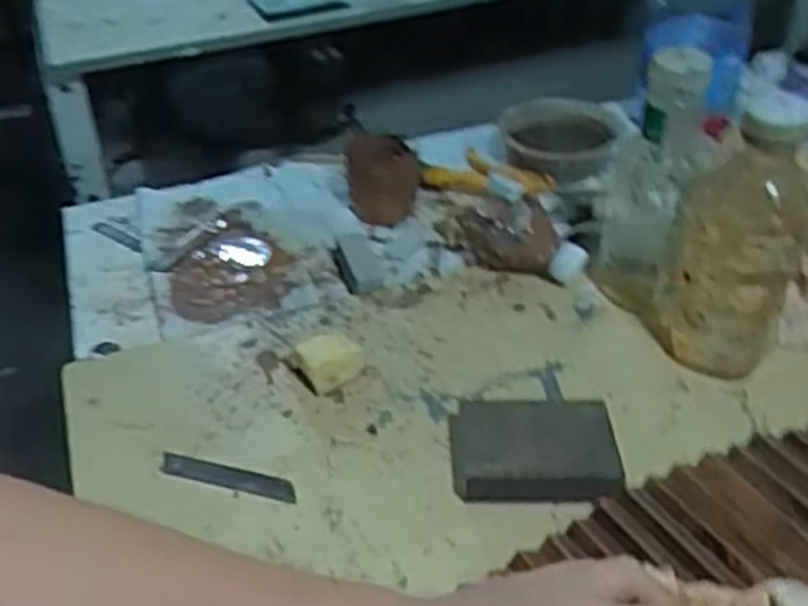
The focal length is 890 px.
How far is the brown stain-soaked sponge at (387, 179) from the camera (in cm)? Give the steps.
Endpoints: (384, 133), (383, 226)
True span ≈ 8.7 cm
Span in the image = sqrt((384 - 383)^2 + (226 - 133)^2) = 93 px
Distance from the camera = focal length * true span / span in the image = 890 * 8.7 / 93 = 83.3 cm
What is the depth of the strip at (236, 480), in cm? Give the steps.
Endpoints: (161, 461), (295, 493)
True span ≈ 9.2 cm
Span in the image = sqrt((295 - 161)^2 + (493 - 461)^2) = 138 px
Distance from the camera = focal length * true span / span in the image = 890 * 9.2 / 138 = 59.3 cm
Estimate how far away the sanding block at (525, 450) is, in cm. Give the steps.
Endpoints: (449, 451), (618, 449)
True span ≈ 11.0 cm
Span in the image = sqrt((618 - 449)^2 + (451 - 449)^2) = 169 px
Distance from the camera = focal length * true span / span in the image = 890 * 11.0 / 169 = 57.9 cm
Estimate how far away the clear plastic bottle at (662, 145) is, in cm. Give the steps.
Endpoints: (700, 51), (617, 268)
True span ≈ 17.2 cm
Span in the image = sqrt((700 - 617)^2 + (268 - 51)^2) = 232 px
Distance from the camera = focal length * true span / span in the image = 890 * 17.2 / 232 = 66.0 cm
